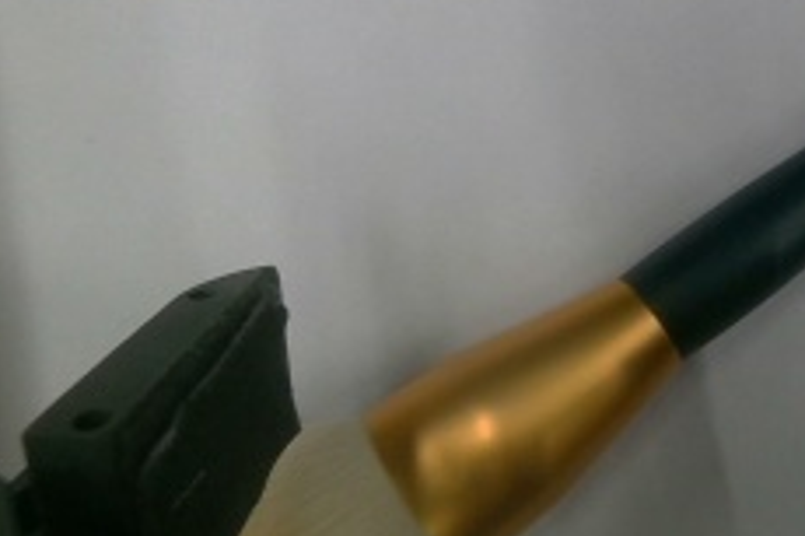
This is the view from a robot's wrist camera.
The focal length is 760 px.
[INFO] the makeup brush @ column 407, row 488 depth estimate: 110 mm
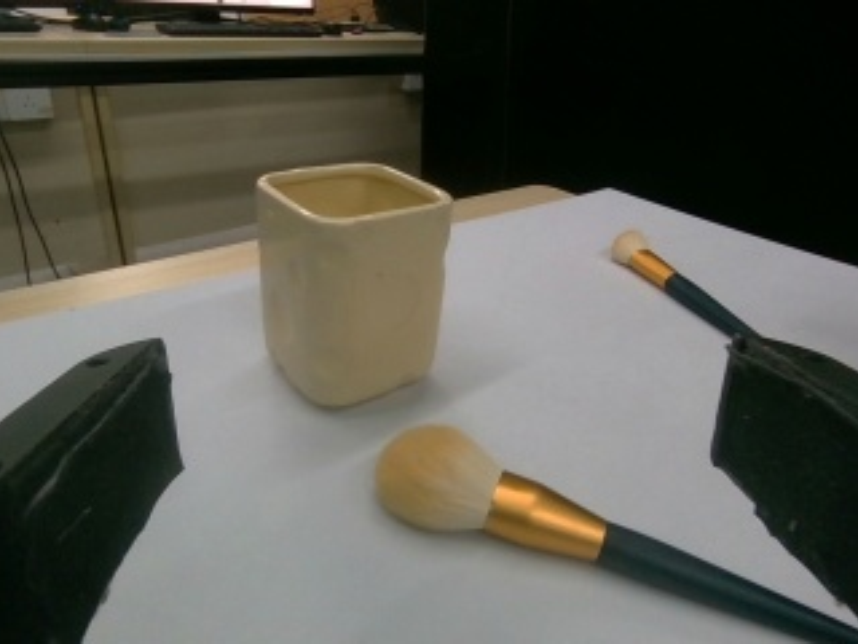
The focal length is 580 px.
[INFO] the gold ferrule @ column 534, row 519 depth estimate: 231 mm
